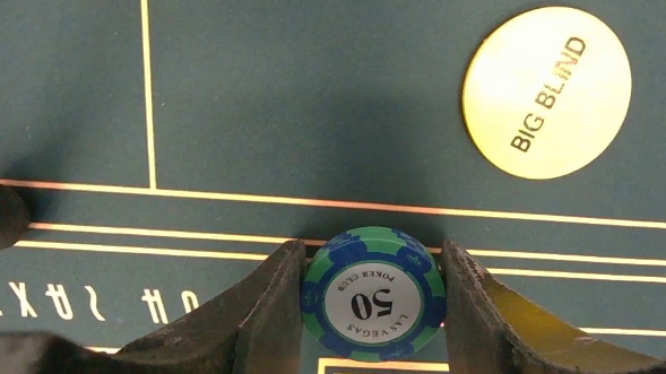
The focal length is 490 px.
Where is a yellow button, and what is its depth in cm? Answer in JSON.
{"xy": [547, 85], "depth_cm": 13.7}
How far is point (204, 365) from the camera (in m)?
0.06
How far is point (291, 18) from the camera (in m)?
0.13
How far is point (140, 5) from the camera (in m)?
0.13
